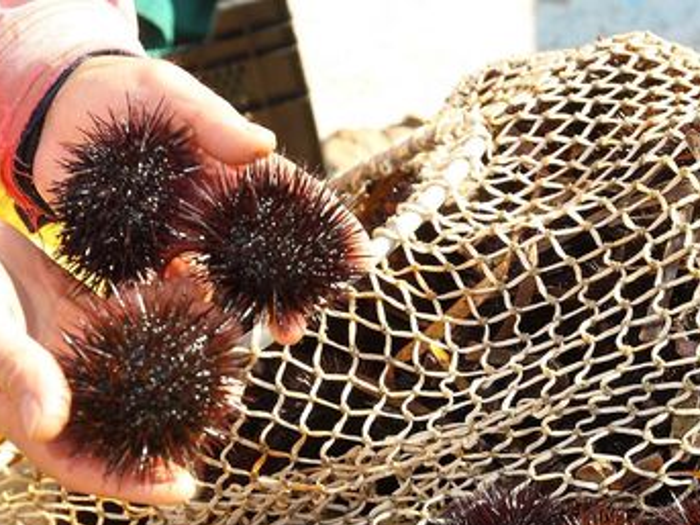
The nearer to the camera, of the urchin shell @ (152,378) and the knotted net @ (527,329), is the urchin shell.
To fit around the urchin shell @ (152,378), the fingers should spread 7.8 cm.
